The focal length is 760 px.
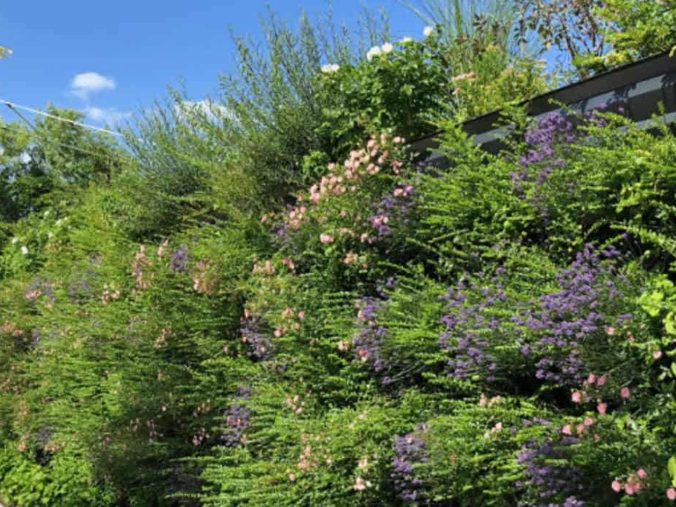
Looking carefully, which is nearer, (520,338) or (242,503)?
(520,338)

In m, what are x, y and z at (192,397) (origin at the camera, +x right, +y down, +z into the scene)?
(-0.94, 0.94, 5.08)

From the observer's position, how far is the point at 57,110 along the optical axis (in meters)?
26.5

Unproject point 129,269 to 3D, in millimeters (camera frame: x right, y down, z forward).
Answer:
(-1624, 122, 6145)

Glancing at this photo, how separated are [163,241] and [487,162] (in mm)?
3793

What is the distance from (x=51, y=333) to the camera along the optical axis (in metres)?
7.36

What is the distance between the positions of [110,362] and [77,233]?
9.11 ft

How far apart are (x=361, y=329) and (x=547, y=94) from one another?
4.72 ft

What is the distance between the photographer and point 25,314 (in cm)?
854

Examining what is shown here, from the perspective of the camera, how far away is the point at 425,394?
3347 mm

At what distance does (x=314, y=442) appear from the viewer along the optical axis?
365 centimetres

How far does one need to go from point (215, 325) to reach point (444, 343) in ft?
7.60

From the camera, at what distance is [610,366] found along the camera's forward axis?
2.50 meters

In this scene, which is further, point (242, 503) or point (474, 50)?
point (474, 50)

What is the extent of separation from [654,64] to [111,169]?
25.1 feet

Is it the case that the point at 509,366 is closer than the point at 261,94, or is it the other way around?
the point at 509,366

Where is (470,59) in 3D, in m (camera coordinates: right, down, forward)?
(0.90, -1.33, 5.16)

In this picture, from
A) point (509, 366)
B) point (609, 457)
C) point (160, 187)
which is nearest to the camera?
point (609, 457)

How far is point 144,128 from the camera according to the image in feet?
24.3

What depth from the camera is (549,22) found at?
7.19 meters

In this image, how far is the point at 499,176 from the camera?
346 centimetres

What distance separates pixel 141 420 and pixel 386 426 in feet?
9.24

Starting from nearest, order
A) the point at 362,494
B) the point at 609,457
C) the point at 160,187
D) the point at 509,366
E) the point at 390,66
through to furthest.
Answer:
the point at 609,457 < the point at 509,366 < the point at 362,494 < the point at 390,66 < the point at 160,187
